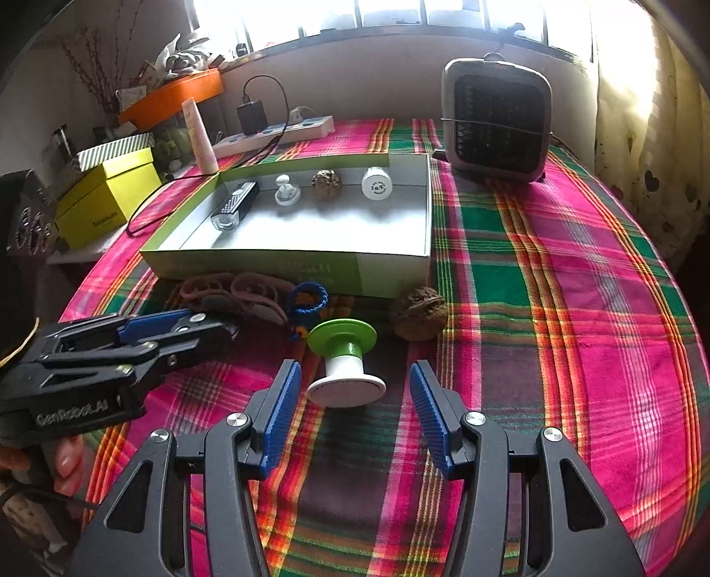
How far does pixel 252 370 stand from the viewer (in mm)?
144

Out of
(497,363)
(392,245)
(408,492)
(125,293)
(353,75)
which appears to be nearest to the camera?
(408,492)

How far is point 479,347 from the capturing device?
13.4 centimetres

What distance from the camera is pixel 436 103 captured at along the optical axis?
1.509 ft

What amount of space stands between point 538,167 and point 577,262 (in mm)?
120

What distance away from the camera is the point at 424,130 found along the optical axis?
0.387 meters

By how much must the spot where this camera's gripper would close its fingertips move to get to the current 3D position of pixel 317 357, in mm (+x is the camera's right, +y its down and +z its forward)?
(-20, -4, 16)

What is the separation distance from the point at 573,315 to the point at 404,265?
11.9cm

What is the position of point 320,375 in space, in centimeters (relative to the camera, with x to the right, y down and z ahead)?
(-1.7, 4.0, 13.8)

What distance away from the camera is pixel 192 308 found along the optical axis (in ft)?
0.546

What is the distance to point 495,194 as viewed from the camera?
0.228 metres

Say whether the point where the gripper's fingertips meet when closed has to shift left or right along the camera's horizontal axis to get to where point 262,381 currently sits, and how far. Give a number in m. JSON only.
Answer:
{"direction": "left", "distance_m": 0.051}

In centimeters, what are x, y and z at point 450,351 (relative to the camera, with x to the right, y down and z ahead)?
(5.1, 2.8, 13.6)

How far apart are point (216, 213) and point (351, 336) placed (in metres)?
0.191

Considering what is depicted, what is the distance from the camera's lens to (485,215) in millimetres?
209

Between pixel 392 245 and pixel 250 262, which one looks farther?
pixel 392 245

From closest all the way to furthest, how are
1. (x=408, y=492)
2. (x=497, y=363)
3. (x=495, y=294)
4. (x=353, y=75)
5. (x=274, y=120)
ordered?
(x=408, y=492)
(x=497, y=363)
(x=495, y=294)
(x=353, y=75)
(x=274, y=120)

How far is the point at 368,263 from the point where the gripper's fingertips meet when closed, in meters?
0.056

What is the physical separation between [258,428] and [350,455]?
55 millimetres

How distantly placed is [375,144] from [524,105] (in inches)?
8.92

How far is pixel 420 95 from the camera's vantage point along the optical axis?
18.01 inches

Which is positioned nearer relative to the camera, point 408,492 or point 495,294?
point 408,492

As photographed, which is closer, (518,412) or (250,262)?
(518,412)

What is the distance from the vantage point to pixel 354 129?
0.421m

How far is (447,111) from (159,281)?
330 millimetres

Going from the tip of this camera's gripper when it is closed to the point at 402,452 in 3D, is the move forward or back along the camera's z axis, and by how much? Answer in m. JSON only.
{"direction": "back", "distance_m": 0.022}

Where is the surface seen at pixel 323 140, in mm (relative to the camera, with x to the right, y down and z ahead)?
(-49, -260, 397)
